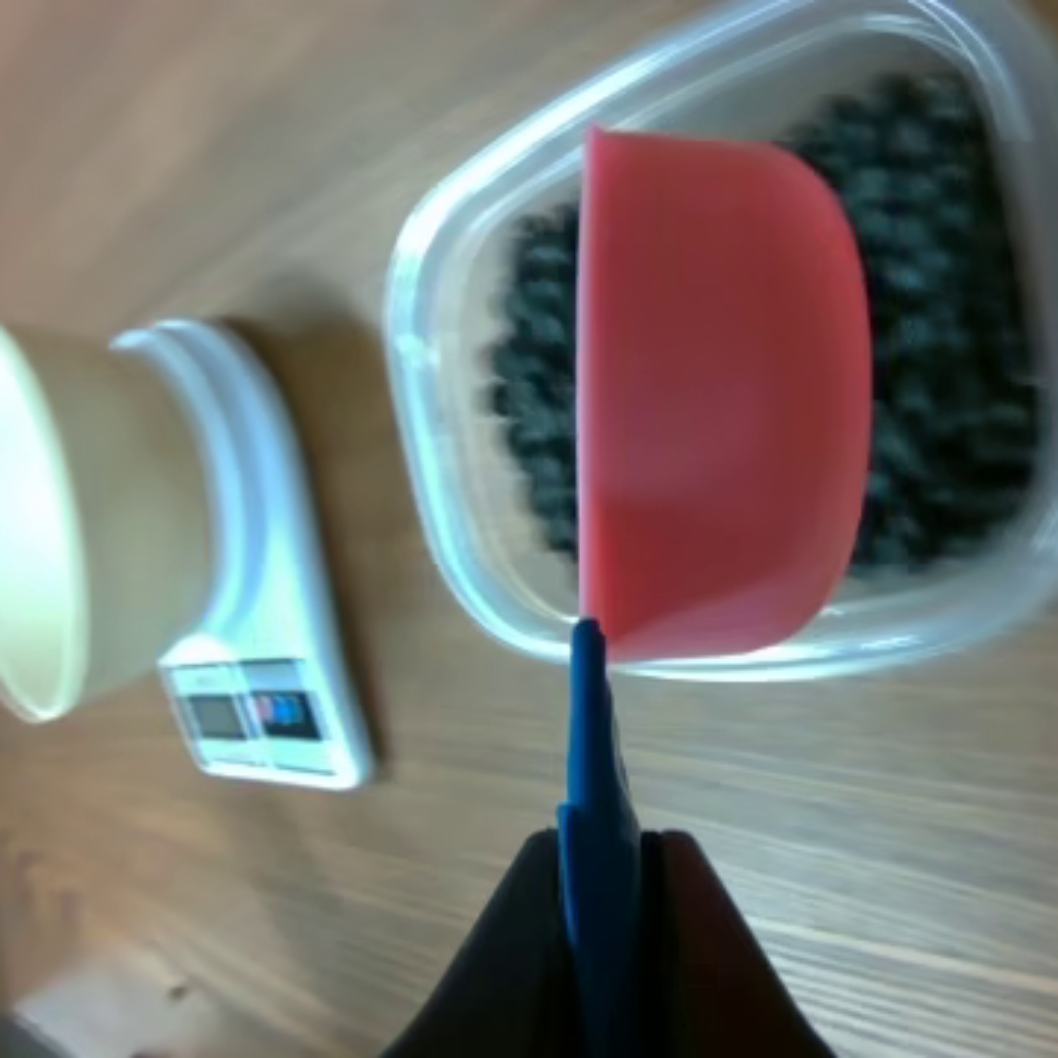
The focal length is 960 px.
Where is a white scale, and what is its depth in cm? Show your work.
Position in the image: (257, 680)
Endpoints: (173, 322), (283, 782)
Apparent size = sqrt((283 - 173)**2 + (782 - 322)**2) = 473 px
Actual size ~ 21.5 cm
Depth = focal length * actual size / apparent size = 960 * 21.5 / 473 = 43.6 cm
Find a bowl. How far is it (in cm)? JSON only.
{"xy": [733, 77], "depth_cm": 17.6}
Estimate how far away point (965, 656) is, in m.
0.232
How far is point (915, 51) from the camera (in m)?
0.159
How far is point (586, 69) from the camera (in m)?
0.278
